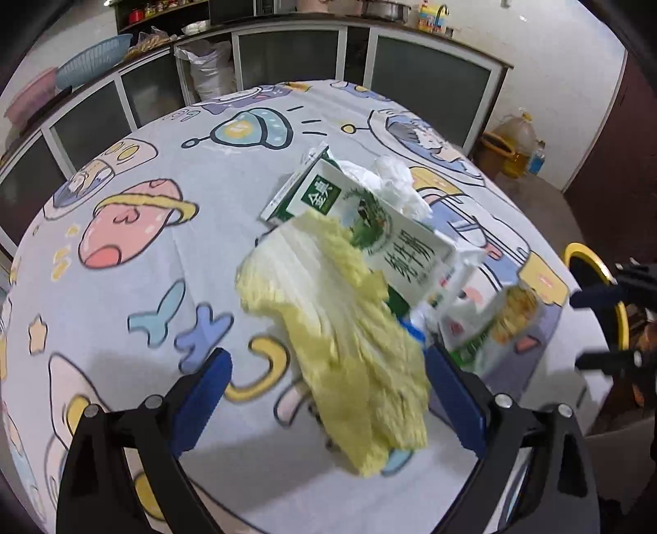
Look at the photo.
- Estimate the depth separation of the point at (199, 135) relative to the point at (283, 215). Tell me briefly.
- The point at (199, 135) is 108 mm farther back.
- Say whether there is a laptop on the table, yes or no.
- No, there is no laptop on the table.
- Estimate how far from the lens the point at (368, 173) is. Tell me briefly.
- That's 226 mm.
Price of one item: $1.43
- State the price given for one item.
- The price given for one item is $1.43.
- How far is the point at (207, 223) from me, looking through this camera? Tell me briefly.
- Roughly 224 mm.
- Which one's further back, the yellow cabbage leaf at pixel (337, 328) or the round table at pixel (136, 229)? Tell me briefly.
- The round table is more distant.
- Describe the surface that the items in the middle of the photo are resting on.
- They are resting on a table covered with a white cloth printed with colourful cartoon drawings.
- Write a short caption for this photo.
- A robot gripper reaches toward a wilted leaf and crumpled packaging on a cartoon-print tablecloth in a kitchen.
